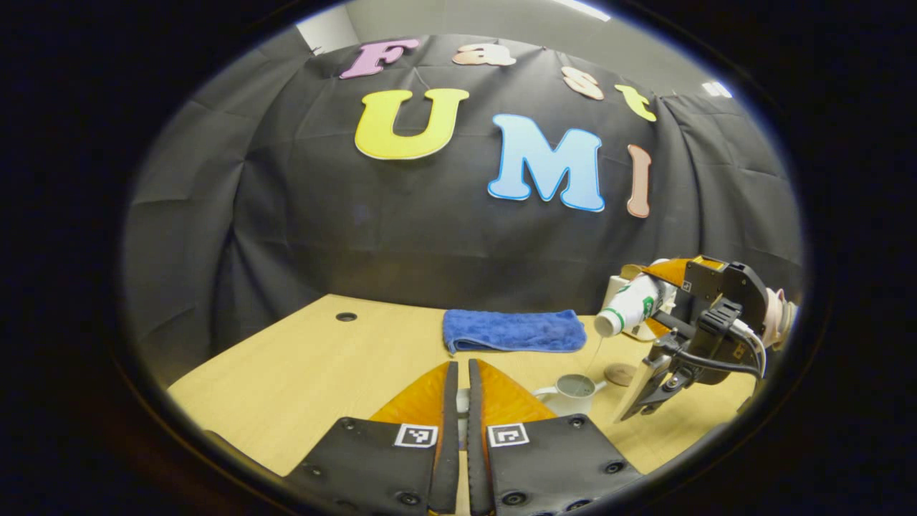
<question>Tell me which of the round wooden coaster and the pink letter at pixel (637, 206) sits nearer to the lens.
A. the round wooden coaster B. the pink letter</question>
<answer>A.</answer>
